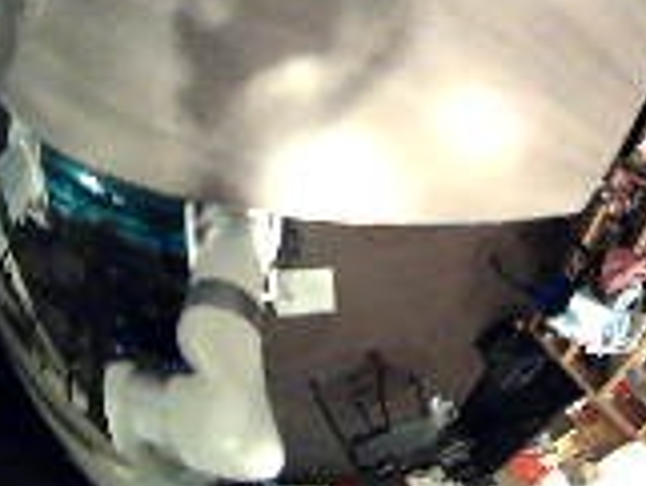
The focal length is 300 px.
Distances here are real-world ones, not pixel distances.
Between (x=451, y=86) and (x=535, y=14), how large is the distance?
14.8cm

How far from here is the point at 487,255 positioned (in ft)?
5.06

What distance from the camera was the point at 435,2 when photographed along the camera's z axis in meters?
0.23

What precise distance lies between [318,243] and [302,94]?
1.10 m

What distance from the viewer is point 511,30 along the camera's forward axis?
237mm

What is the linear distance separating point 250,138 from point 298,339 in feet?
5.13

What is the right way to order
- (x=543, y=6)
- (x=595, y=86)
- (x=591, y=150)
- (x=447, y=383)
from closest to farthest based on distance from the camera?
1. (x=543, y=6)
2. (x=595, y=86)
3. (x=591, y=150)
4. (x=447, y=383)

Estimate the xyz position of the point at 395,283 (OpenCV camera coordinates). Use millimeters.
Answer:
(340, 204, 1572)

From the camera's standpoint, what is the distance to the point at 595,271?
3.618ft

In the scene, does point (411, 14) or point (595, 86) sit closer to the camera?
point (411, 14)

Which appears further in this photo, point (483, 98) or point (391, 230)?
point (391, 230)

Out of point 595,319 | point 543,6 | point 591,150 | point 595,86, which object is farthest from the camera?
point 595,319

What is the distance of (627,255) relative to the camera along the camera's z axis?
3.031ft

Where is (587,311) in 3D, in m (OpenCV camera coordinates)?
(0.982, 0.383, 0.958)

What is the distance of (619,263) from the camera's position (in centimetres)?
94.5

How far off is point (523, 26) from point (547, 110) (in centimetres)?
13.2

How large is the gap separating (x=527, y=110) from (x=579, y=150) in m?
0.15

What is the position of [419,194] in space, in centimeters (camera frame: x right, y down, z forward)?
(11.7, -5.7, 37.4)

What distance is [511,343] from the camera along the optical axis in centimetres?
179.9

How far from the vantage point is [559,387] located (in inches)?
72.45

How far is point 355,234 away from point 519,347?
4.427 ft

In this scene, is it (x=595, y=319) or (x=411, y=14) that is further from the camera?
(x=595, y=319)

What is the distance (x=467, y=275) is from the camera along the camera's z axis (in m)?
1.61
